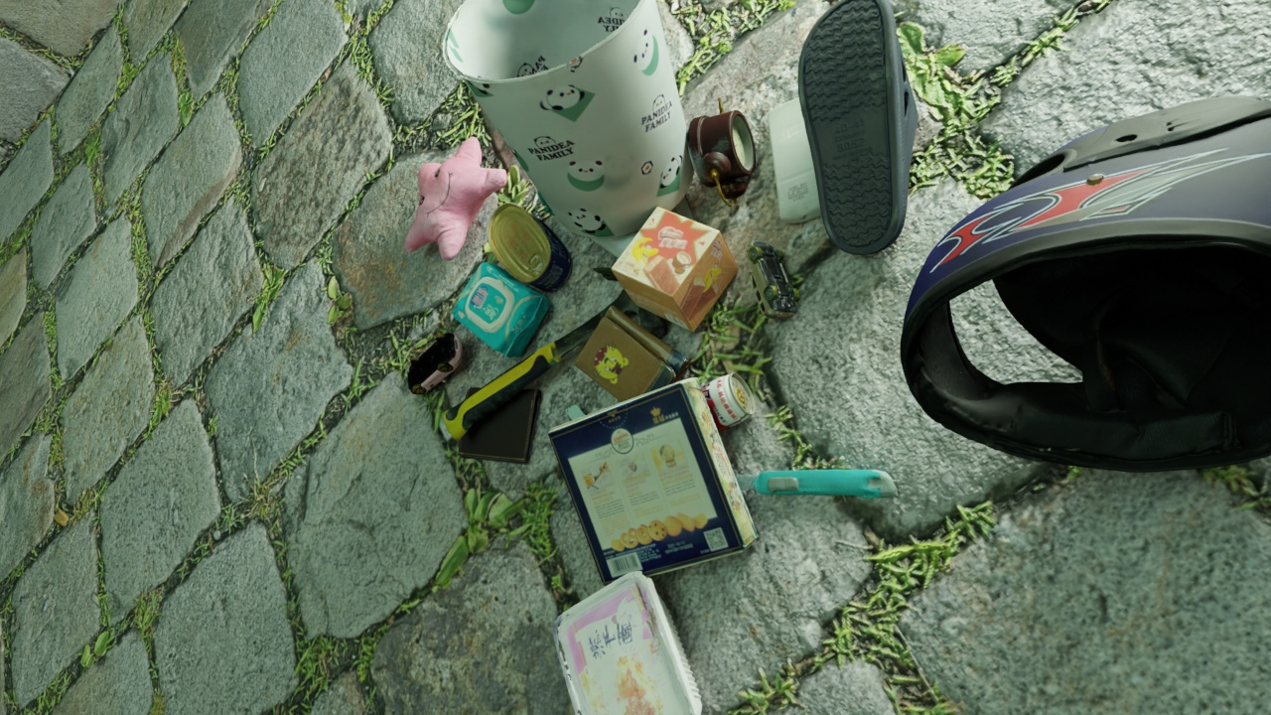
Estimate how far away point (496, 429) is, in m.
1.172
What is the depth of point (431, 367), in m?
1.256
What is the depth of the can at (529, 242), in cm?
121.7
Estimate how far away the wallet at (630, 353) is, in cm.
104.7
